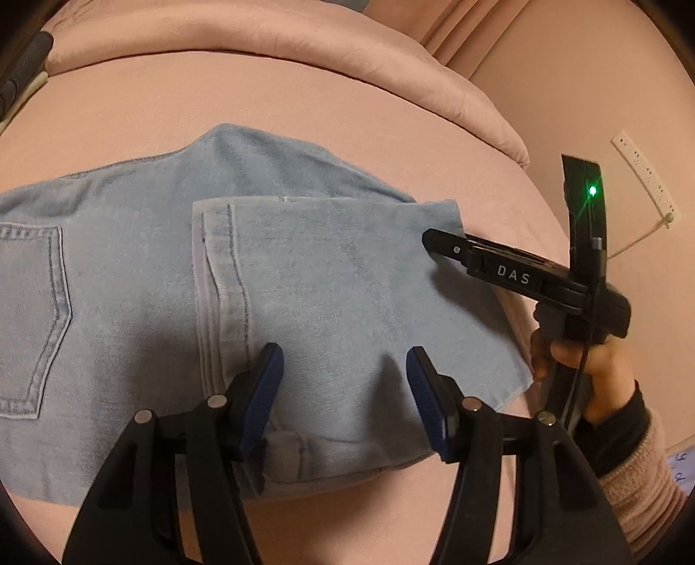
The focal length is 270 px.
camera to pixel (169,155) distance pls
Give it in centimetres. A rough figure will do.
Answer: 13 centimetres
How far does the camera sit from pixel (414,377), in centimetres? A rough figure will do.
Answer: 11 centimetres
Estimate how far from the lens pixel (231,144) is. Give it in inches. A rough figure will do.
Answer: 6 inches
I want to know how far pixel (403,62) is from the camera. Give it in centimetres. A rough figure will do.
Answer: 36 centimetres
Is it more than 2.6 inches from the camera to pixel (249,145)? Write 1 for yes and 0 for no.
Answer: 1
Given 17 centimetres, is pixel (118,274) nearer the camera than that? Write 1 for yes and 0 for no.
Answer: 1
